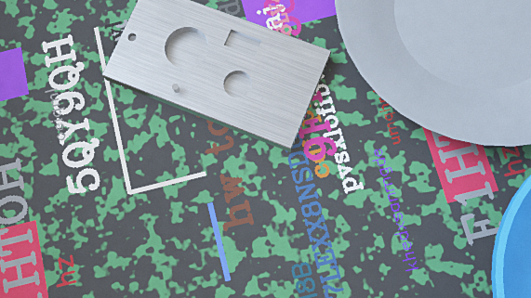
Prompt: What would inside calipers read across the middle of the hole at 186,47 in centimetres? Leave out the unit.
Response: 3.0

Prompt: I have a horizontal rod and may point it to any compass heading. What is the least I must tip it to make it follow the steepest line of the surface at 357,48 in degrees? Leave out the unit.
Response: 28

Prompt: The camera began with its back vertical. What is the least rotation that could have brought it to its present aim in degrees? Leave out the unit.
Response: 76

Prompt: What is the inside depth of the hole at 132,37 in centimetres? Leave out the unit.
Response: 0.4

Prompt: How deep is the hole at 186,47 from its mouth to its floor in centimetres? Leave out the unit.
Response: 0.7

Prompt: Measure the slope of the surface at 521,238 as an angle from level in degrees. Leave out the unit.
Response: 38

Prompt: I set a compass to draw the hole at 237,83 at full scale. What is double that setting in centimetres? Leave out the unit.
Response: 1.9

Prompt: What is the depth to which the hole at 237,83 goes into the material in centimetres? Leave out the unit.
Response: 0.6

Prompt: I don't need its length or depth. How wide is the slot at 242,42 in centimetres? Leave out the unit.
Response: 1.2

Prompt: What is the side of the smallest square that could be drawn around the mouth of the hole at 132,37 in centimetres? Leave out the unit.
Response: 0.6

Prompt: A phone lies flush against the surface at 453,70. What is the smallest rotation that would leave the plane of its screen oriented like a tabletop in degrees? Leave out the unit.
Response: 0

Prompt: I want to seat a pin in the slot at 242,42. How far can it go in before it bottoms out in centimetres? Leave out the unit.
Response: 0.4

